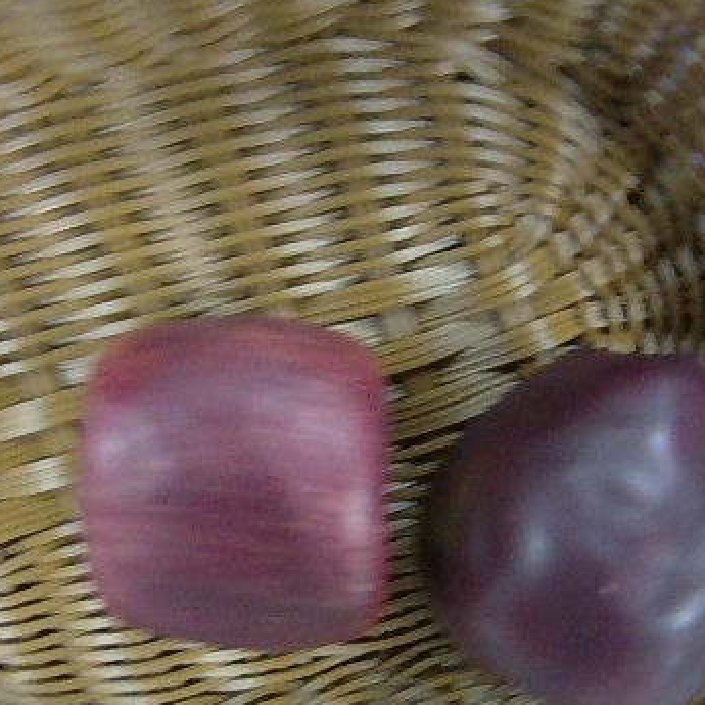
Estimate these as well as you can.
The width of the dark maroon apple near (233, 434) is 0.061 m.
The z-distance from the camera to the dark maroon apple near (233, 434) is 0.187 m.
